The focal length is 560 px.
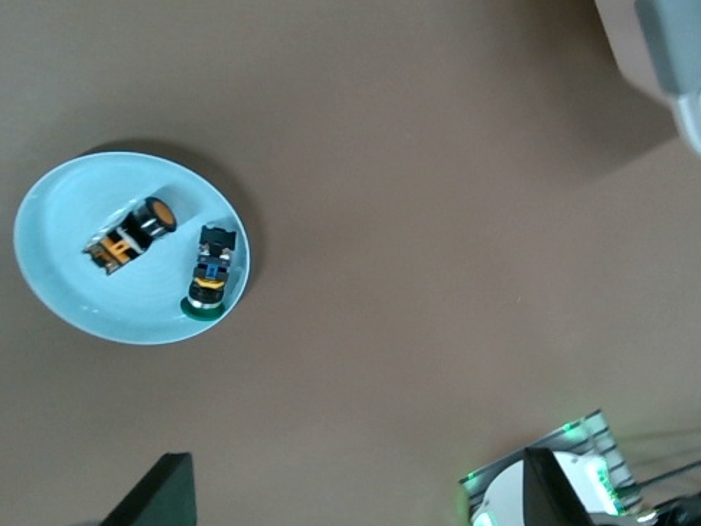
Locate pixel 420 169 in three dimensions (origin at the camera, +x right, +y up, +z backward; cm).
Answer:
(6.3, 8.2, -48.7)

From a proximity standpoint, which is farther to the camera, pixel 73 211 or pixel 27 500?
pixel 27 500

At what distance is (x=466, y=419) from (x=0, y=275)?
1.609 feet

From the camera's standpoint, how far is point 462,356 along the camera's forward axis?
59.5 cm

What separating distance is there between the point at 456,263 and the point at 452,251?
0.01m

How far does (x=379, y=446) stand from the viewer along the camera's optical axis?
65.2 cm

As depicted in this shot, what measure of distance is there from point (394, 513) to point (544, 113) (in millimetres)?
526

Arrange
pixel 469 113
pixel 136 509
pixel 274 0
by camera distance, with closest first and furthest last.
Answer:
pixel 136 509 → pixel 274 0 → pixel 469 113

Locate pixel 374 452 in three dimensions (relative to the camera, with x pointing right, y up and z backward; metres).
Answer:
(0.029, -0.222, -0.655)

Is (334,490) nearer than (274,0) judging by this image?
No

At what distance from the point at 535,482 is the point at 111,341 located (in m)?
0.50

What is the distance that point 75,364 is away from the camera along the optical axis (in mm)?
560

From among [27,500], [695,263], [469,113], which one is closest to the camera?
[469,113]

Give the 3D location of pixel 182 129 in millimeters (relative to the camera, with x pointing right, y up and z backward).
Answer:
(-134, 107, -456)

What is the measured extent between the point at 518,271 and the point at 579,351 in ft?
0.46

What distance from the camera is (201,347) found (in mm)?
562

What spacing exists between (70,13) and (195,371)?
336mm

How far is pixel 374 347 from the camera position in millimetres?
579

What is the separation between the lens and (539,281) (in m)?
0.56

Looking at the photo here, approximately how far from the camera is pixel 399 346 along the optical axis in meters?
0.58

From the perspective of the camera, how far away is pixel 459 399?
2.054ft

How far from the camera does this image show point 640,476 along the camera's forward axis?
2.396 feet

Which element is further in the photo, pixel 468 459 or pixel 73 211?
pixel 468 459
